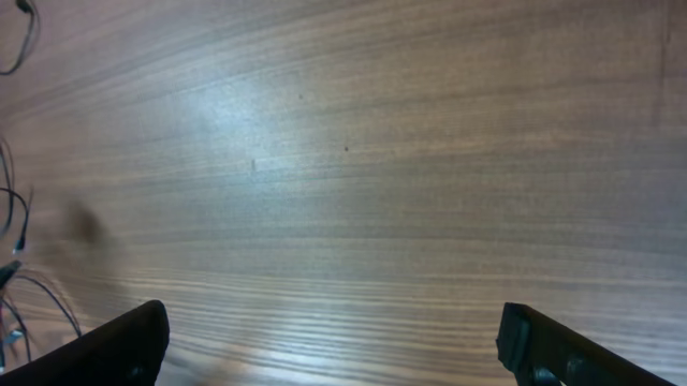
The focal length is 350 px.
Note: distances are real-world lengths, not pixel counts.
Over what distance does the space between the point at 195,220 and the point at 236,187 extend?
0.075 meters

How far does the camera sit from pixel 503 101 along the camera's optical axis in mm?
311

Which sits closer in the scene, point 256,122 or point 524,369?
point 524,369

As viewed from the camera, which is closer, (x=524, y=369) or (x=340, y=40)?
(x=524, y=369)

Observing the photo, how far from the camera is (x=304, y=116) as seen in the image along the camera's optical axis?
14.68 inches

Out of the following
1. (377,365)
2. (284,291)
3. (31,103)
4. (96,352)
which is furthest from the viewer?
(31,103)

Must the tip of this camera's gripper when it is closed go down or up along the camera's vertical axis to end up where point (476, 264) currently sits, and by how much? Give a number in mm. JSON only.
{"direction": "down", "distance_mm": 35}

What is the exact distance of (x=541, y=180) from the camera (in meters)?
0.308

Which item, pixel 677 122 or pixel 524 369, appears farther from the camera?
pixel 677 122

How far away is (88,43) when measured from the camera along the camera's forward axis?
18.08 inches

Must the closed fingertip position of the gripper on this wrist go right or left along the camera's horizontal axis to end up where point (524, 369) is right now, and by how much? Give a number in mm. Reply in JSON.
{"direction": "right", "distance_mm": 46}

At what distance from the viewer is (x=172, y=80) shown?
42.3cm

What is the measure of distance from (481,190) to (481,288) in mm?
96

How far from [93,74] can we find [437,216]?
1.567 ft

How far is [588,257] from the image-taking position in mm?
303

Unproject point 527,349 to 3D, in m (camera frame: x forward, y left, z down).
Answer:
(0.084, -0.046, 0.038)

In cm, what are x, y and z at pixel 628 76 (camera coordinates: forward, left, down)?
(28.0, -23.4, -9.4)

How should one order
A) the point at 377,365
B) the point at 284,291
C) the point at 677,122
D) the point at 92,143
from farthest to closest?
1. the point at 92,143
2. the point at 284,291
3. the point at 377,365
4. the point at 677,122

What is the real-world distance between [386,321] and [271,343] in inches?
5.90

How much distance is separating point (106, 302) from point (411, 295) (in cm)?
44.1

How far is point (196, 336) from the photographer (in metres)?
0.456

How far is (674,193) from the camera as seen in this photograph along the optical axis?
10.98 inches

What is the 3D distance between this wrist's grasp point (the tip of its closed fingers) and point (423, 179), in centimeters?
26.4

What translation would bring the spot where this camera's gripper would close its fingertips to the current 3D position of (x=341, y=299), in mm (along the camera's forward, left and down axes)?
(288, -2, 84)

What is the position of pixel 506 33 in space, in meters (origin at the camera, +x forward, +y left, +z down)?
(0.304, -0.146, -0.139)

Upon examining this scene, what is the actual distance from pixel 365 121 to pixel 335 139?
1.45 inches

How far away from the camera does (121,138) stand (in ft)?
1.504
